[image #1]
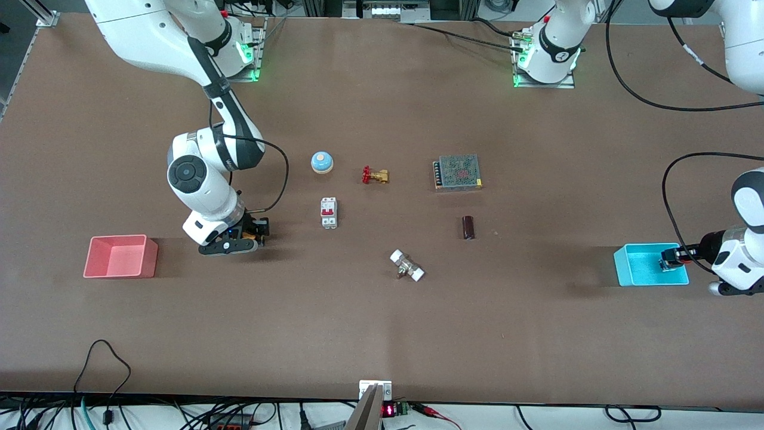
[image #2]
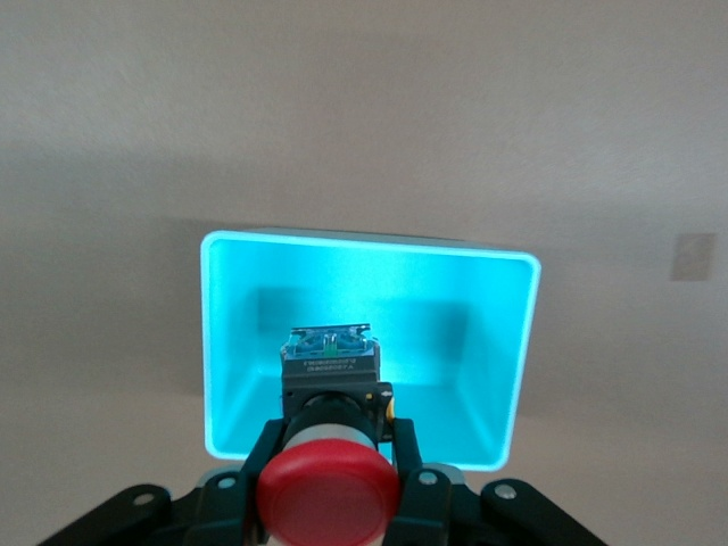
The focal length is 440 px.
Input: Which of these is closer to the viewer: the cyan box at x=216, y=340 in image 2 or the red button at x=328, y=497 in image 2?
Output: red button
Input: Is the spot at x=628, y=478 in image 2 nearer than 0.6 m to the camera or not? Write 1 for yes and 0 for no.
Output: 1
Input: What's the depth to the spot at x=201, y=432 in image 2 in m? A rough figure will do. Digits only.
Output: 0.28
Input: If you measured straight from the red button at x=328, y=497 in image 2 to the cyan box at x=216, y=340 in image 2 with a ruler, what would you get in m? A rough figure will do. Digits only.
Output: 0.11
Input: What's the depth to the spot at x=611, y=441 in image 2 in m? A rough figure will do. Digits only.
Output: 0.29
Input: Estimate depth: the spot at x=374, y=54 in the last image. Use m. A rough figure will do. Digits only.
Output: 0.23
